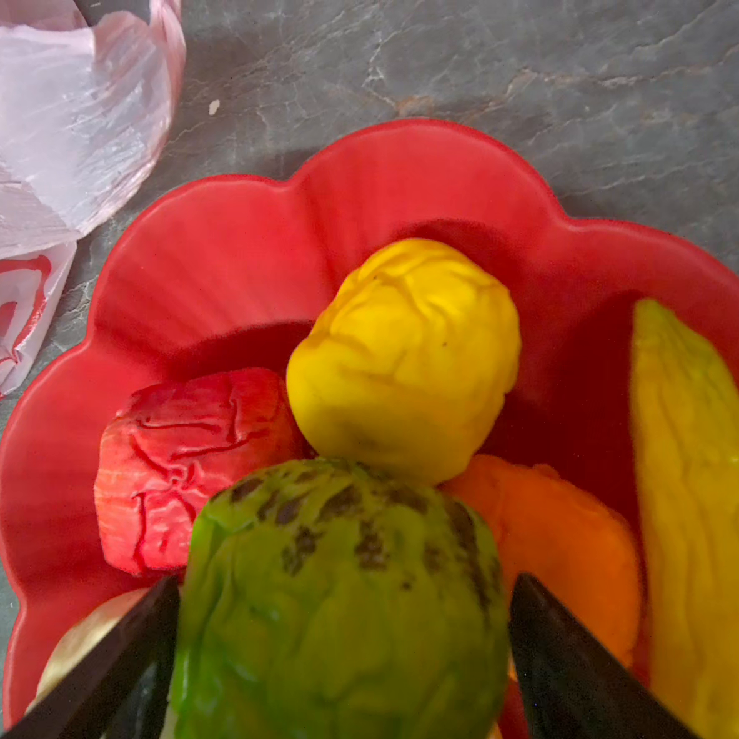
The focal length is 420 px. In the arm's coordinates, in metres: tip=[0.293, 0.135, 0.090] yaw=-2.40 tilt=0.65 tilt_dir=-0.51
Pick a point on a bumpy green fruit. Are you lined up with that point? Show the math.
Bumpy green fruit: pixel (328, 649)
Spot straight below the gripper: (334, 605)
Offset right in the picture ≈ 0.005 m
Offset up in the picture ≈ 0.004 m
Picture right, in the arm's axes = (cos(yaw), sin(yaw)) = (cos(-2.40), sin(-2.40)) = (-0.737, -0.675)
Picture up, in the arm's axes = (-sin(yaw), cos(yaw)) = (0.675, -0.737)
Move = offset right × picture right + offset up × picture up = 0.005 × (-0.737, -0.675) + 0.004 × (0.675, -0.737) = (-0.001, -0.006) m
Target = tip + move = (0.293, 0.135) + (-0.001, -0.006) = (0.292, 0.129) m
Distance to move = √((-0.001)² + (-0.006)²) = 0.006 m
Lined up (within 0.02 m)? 0.006 < 0.02, so yes
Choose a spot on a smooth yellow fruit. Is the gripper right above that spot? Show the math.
Smooth yellow fruit: pixel (403, 368)
Spot straight below the gripper: (334, 605)
Offset right in the picture ≈ 0.016 m
Offset up in the picture ≈ 0.050 m
Picture right, in the arm's axes = (cos(yaw), sin(yaw)) = (cos(-2.40), sin(-2.40)) = (-0.737, -0.675)
Picture up, in the arm's axes = (-sin(yaw), cos(yaw)) = (0.675, -0.737)
Move = offset right × picture right + offset up × picture up = 0.016 × (-0.737, -0.675) + 0.050 × (0.675, -0.737) = (0.022, -0.048) m
Target = tip + move = (0.293, 0.135) + (0.022, -0.048) = (0.315, 0.087) m
Distance to move = √(0.022² + (-0.048)²) = 0.053 m
Lined up (within 0.02 m)? 0.053 ≥ 0.02, so no
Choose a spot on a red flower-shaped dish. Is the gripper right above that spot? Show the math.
Red flower-shaped dish: pixel (228, 267)
Spot straight below the gripper: (334, 605)
Offset right in the picture ≈ -0.052 m
Offset up in the picture ≈ 0.093 m
Picture right, in the arm's axes = (cos(yaw), sin(yaw)) = (cos(-2.40), sin(-2.40)) = (-0.737, -0.675)
Picture up, in the arm's axes = (-sin(yaw), cos(yaw)) = (0.675, -0.737)
Move = offset right × picture right + offset up × picture up = -0.052 × (-0.737, -0.675) + 0.093 × (0.675, -0.737) = (0.101, -0.033) m
Target = tip + move = (0.293, 0.135) + (0.101, -0.033) = (0.394, 0.102) m
Distance to move = √(0.101² + (-0.033)²) = 0.106 m
Lined up (within 0.02 m)? 0.106 ≥ 0.02, so no
